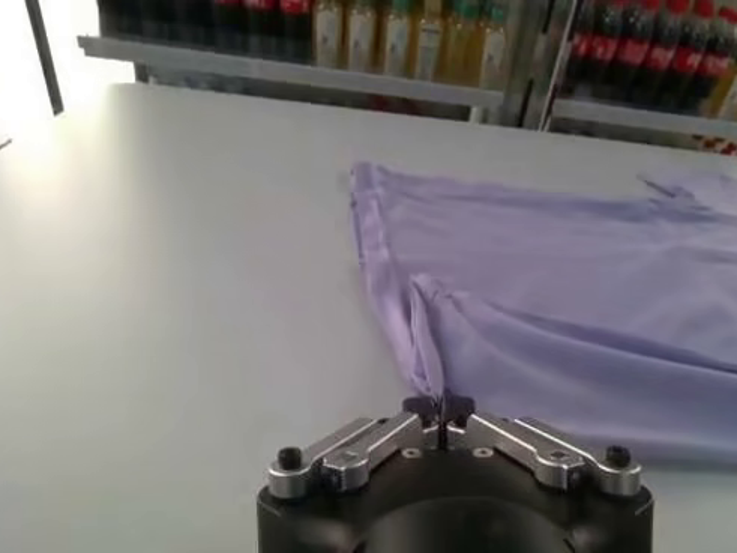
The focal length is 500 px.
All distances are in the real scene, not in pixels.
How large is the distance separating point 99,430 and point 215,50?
1024 mm

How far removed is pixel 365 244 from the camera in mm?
348

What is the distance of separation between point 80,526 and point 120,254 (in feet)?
0.579

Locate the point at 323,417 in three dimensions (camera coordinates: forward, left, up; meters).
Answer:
(0.232, 0.021, -0.065)

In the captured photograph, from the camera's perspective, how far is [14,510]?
0.610ft

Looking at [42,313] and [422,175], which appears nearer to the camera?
[42,313]

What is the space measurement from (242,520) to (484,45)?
111.1 cm

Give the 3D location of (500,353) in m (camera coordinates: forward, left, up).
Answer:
(0.263, -0.072, -0.042)

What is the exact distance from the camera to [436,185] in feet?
1.414

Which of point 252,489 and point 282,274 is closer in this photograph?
point 252,489

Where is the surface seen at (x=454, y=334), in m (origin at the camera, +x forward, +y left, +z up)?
(0.268, -0.047, -0.032)

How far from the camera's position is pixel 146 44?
41.07 inches

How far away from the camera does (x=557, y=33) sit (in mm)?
946

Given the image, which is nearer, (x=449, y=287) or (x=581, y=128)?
(x=449, y=287)

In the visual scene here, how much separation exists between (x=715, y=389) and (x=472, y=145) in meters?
0.375

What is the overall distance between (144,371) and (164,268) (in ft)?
0.281

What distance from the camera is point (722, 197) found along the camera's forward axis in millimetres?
516

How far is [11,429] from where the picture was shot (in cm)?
21.2

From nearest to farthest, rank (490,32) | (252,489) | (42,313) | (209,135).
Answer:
1. (252,489)
2. (42,313)
3. (209,135)
4. (490,32)

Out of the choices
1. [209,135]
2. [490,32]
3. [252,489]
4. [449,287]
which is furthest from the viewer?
[490,32]

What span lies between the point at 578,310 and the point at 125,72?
4.724ft

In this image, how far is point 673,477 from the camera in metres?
0.232

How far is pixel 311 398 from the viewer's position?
0.785 ft
